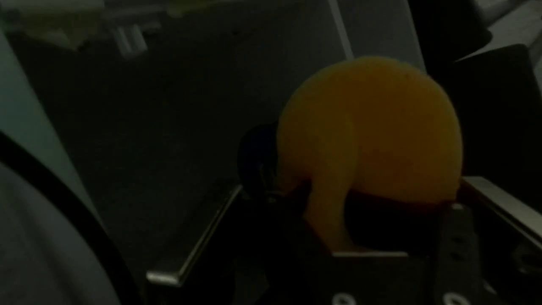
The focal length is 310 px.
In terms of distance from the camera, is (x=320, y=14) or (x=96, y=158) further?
(x=96, y=158)

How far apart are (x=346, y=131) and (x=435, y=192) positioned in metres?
0.040

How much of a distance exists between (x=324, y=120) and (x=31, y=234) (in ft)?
0.338

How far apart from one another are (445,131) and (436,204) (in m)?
0.028

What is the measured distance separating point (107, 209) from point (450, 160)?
0.365m

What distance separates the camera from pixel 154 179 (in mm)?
396

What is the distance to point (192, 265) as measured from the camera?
92 millimetres

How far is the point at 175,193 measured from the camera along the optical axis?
0.410 m

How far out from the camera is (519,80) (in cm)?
30.3

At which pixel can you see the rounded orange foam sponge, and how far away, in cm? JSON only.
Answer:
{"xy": [389, 127], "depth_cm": 12.0}

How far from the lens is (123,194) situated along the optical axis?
0.374m

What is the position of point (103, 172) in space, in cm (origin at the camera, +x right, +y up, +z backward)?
(-19.4, -2.2, -36.0)

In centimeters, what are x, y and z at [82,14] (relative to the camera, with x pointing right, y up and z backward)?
(-6.5, 4.8, -10.7)

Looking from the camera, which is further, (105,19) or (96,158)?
(96,158)

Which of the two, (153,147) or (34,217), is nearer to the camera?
(34,217)

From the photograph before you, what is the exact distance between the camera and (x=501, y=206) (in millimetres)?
110

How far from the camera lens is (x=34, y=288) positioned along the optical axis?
0.289 ft

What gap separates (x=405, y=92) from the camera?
0.119 metres
